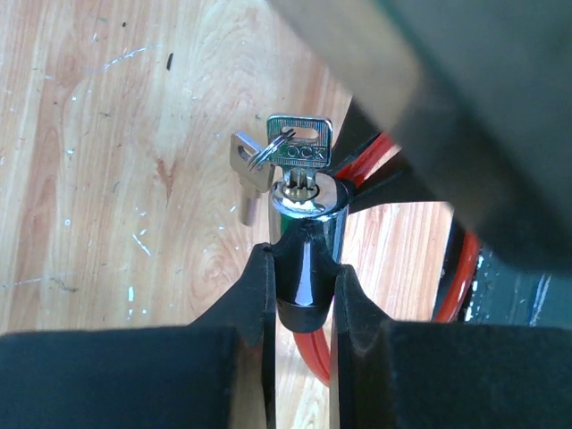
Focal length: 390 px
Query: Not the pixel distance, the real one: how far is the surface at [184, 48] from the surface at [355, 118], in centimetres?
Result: 15.2 centimetres.
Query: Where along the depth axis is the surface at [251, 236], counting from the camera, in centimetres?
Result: 25.0 centimetres.
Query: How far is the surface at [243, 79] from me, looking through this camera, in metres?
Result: 0.240 metres.
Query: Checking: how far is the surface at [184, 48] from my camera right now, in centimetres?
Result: 23.2 centimetres.
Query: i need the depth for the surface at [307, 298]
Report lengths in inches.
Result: 5.0 inches.
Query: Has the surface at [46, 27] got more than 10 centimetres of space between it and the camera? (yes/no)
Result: Yes.
